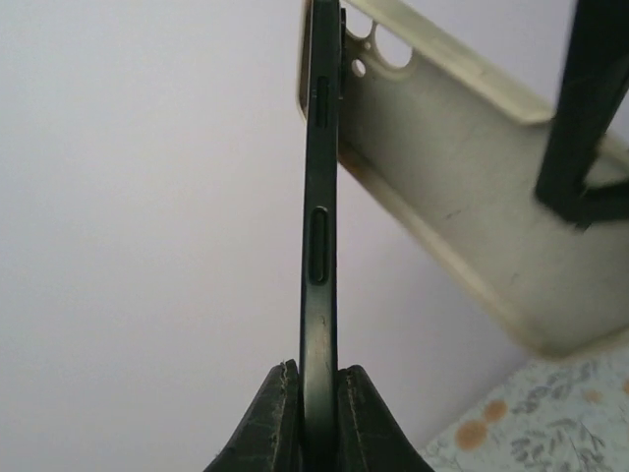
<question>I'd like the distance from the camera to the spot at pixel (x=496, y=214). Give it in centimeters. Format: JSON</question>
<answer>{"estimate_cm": 14.0}</answer>
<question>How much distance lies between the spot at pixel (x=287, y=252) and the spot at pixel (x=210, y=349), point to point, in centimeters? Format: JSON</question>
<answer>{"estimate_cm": 14.2}</answer>
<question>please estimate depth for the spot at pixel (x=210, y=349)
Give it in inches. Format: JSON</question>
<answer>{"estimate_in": 19.0}</answer>
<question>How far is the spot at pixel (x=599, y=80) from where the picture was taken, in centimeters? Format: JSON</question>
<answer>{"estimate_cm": 7.5}</answer>
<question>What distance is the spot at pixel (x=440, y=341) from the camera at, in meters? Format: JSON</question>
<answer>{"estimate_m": 0.509}</answer>
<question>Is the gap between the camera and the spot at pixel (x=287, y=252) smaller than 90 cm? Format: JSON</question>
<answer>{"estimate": true}</answer>
